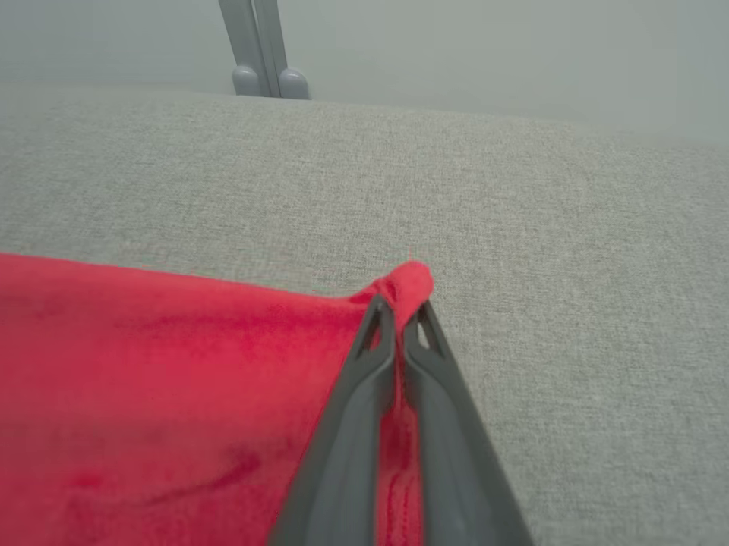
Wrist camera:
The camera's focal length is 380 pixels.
- How far back from the lens is the point at (498, 197)?
Options: 113mm | 213mm
- 213mm
- Please report the distance between the lens and the point at (187, 429).
Options: 33mm | 17mm | 64mm | 126mm
- 126mm
- distance camera the point at (476, 260)
Options: 185mm | 87mm
- 185mm
- The point at (76, 445) and the point at (443, 154): which is further from the camera?
Options: the point at (76, 445) | the point at (443, 154)
- the point at (443, 154)
- Please compare the point at (691, 317) and the point at (567, 42) and say which is nearer to the camera.
Options: the point at (567, 42) | the point at (691, 317)
- the point at (691, 317)
